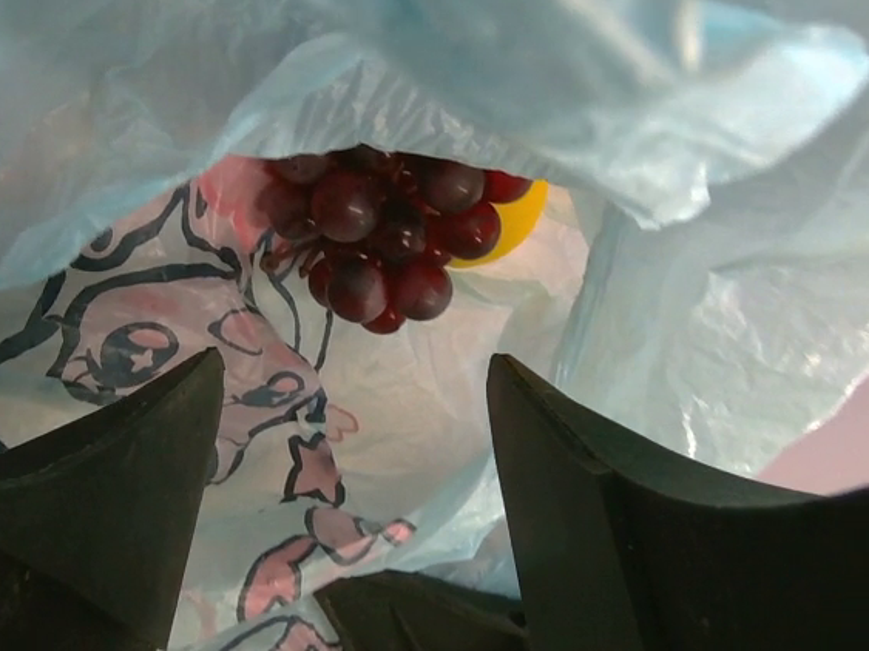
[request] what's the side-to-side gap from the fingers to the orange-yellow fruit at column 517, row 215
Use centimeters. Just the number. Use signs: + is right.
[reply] 5.5
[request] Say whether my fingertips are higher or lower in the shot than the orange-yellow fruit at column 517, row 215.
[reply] lower
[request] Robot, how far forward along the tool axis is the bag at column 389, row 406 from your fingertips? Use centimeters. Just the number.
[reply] 5.9
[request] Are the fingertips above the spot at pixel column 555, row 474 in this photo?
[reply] yes
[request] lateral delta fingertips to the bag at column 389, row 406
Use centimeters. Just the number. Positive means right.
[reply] 1.1
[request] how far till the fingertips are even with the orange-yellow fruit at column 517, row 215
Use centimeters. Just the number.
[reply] 7.4
